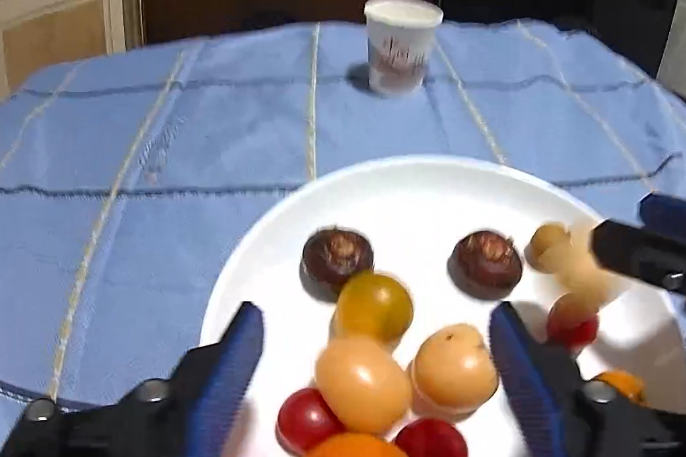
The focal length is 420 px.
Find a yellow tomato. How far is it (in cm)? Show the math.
Position in the image: (373, 306)
Opposite edges: (337, 300), (413, 317)
Size in pixels = sqrt((413 - 337)^2 + (317 - 300)^2) = 78 px
Actual size ≈ 3.6 cm
Depth = focal length * actual size / size in pixels = 420 * 3.6 / 78 = 19.4 cm
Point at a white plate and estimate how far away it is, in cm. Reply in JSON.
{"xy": [400, 193], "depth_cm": 26.1}
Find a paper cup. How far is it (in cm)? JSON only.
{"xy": [402, 46], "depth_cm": 35.0}
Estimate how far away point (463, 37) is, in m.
0.515
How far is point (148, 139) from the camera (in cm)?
31.9
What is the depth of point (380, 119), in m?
0.368
